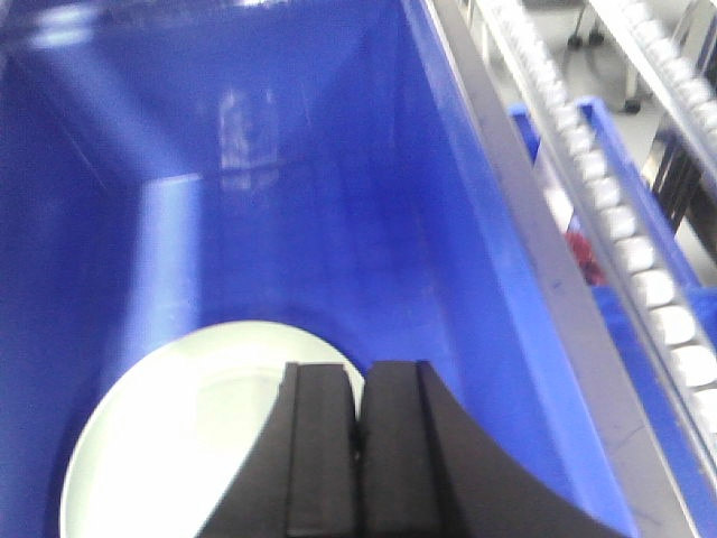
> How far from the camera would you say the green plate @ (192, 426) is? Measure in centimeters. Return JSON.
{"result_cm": 37.8}
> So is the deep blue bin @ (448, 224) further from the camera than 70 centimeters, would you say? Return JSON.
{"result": false}
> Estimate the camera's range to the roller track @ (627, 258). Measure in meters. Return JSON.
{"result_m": 0.476}
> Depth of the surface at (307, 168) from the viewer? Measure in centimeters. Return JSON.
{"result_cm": 53.2}
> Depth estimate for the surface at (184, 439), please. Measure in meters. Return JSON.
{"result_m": 0.373}
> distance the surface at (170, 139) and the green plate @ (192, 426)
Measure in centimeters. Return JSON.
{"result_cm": 25.9}
